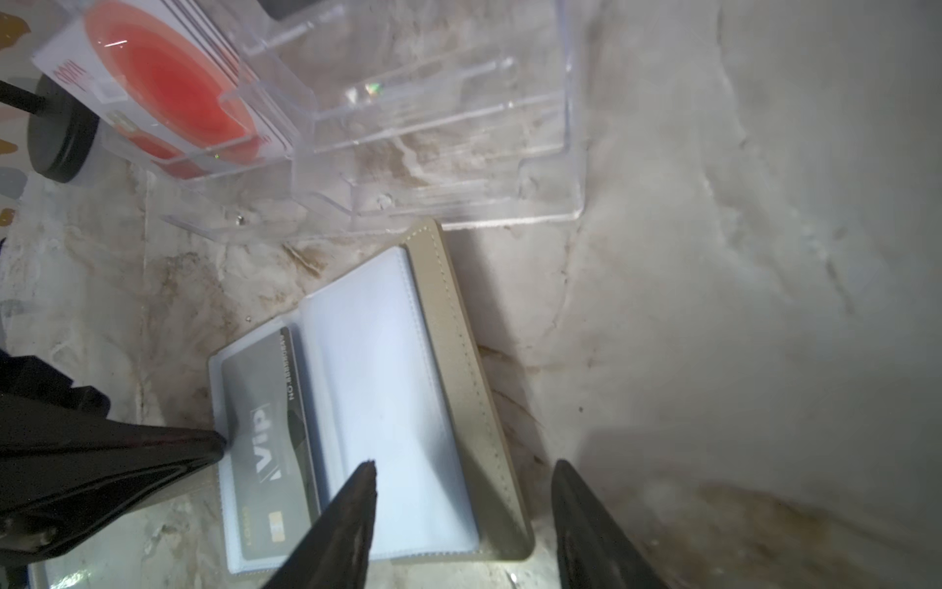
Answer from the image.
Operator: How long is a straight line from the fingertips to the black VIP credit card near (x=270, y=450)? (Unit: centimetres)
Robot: 9.7
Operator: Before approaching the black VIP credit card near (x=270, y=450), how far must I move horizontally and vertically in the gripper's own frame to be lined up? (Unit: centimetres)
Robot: 8.5 to the left, 3.2 down
